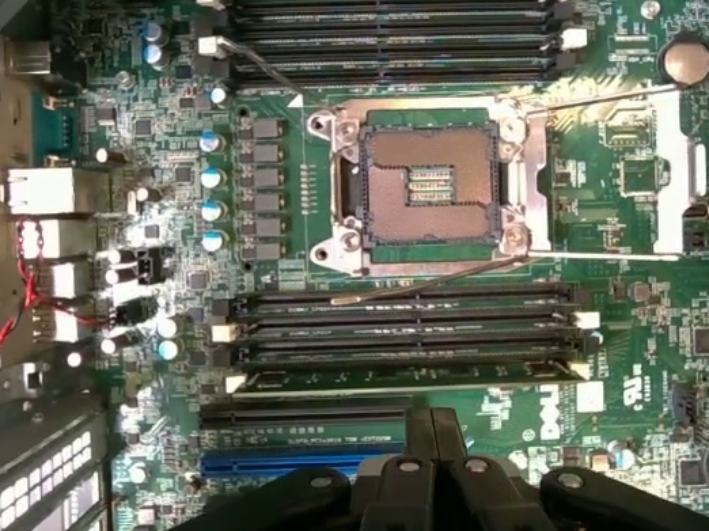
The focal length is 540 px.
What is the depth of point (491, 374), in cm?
21.1
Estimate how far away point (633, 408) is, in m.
0.235
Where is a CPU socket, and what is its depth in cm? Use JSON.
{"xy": [435, 197], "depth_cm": 23.1}
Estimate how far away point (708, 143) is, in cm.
23.4
